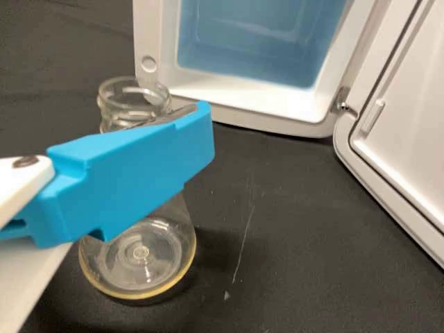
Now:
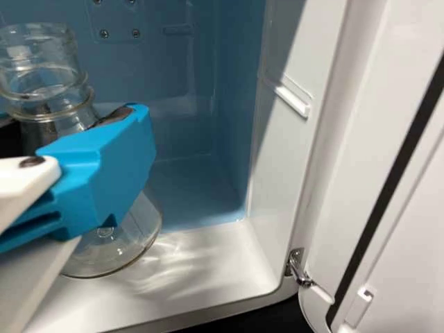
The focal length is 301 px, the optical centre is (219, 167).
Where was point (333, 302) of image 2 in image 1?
[357, 118]
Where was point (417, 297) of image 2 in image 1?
[408, 91]
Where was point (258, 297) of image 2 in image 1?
[308, 121]
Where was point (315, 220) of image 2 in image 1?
[362, 62]
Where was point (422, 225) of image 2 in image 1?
[421, 40]
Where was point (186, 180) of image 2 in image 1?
[280, 68]
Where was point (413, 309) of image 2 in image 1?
[404, 100]
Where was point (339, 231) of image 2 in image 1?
[375, 62]
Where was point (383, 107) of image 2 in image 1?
out of view
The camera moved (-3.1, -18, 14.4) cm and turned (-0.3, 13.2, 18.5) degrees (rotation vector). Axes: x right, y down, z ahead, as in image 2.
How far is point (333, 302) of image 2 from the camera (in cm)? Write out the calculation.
Same point in image 1: (357, 118)
Lens distortion: small
Without the rotation = (357, 118) rotated by (0.3, -13.2, -18.5) degrees = (260, 92)
Parallax in y = 92 - 302 = -210 px
Pixels from centre = 92 - 167 = -75 px
Depth = (focal length * move down - pixels from centre * move ahead) / parallax = (301 * (-18) - (-75) * 14.4) / (-210) = (-5418 - (-1080)) / (-210) = -4338 / (-210) = 20.7 cm
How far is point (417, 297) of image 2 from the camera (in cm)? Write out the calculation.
Same point in image 1: (408, 91)
Lens distortion: small
Without the rotation = (408, 91) rotated by (0.3, -13.2, -18.5) degrees = (294, 56)
Parallax in y = 56 - 297 = -241 px
Pixels from centre = 56 - 167 = -111 px
Depth = (focal length * move down - pixels from centre * move ahead) / parallax = (301 * (-18) - (-111) * 14.4) / (-241) = (-5418 - (-1598.4)) / (-241) = -3819.6 / (-241) = 15.8 cm
